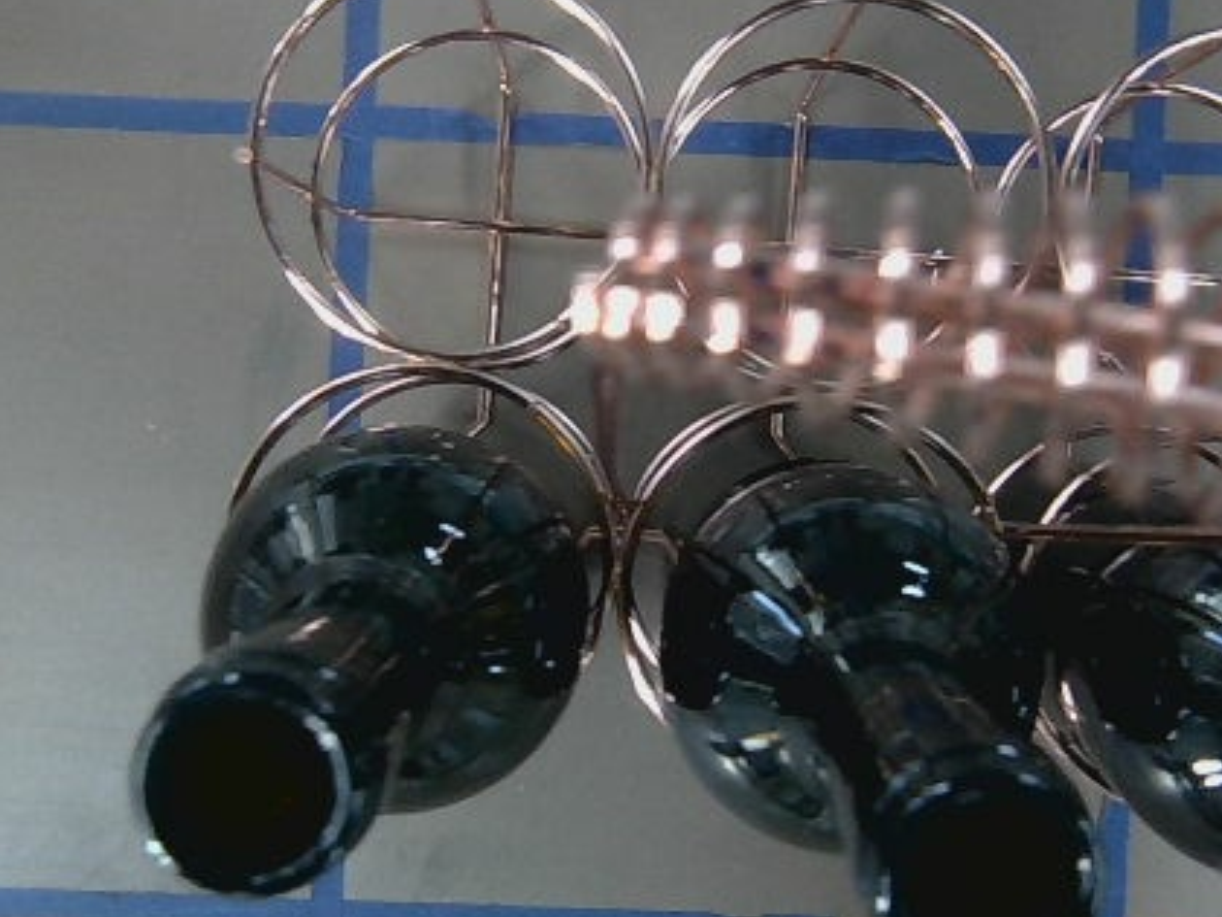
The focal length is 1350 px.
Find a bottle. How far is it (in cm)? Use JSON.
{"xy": [397, 580], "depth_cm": 20.2}
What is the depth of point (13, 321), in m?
0.400
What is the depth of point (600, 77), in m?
0.399
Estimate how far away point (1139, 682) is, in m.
0.255
